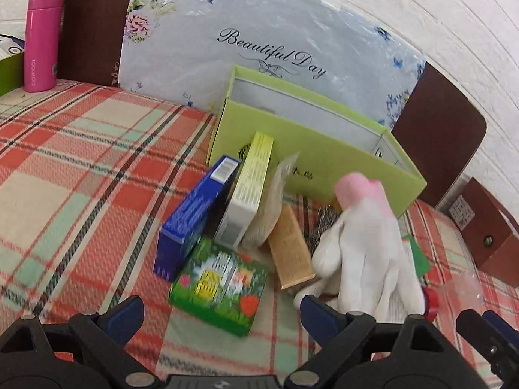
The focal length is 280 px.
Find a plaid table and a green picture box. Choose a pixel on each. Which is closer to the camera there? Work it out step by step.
Plaid table: at (49, 172), depth ≈ 24.6 cm
Green picture box: at (220, 286), depth ≈ 20.0 cm
Comparison: 20.0 < 24.6
Answer: green picture box
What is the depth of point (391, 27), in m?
0.299
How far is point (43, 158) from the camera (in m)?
0.257
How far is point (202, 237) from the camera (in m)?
0.231
